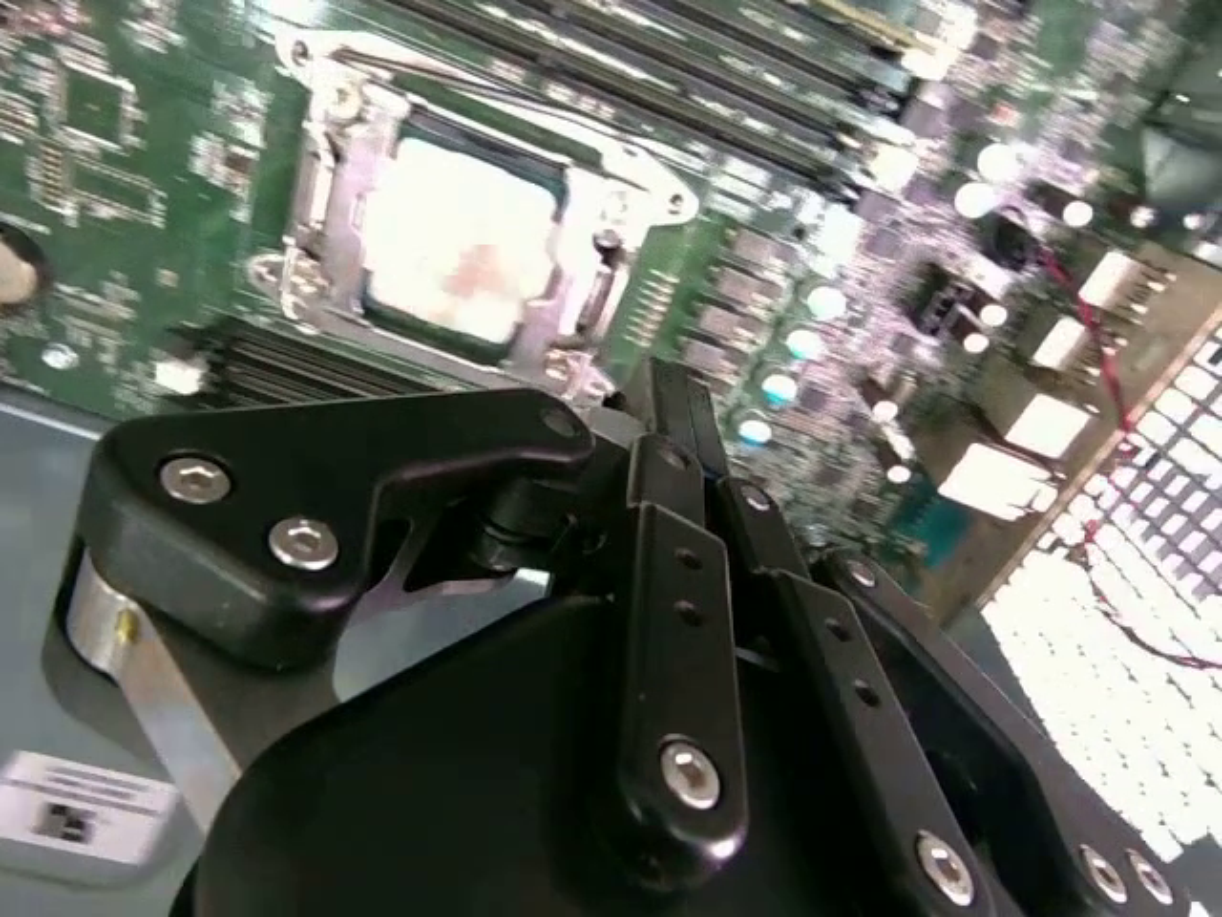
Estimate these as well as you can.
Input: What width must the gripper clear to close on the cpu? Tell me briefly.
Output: I'd put it at 1.9 in.
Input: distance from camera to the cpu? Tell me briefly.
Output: It's about 7.5 in away.
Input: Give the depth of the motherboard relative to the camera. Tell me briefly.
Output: Roughly 7.2 in from the viewpoint.
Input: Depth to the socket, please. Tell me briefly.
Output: Around 7.3 in.
